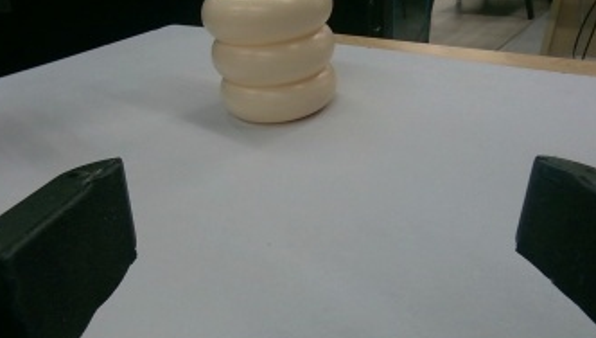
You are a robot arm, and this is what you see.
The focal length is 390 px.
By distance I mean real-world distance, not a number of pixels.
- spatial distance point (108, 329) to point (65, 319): 125 mm
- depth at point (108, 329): 173 mm
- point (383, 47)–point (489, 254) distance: 382 mm
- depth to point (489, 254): 184 mm
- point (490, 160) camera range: 249 mm
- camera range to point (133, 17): 892 mm
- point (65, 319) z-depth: 66 mm
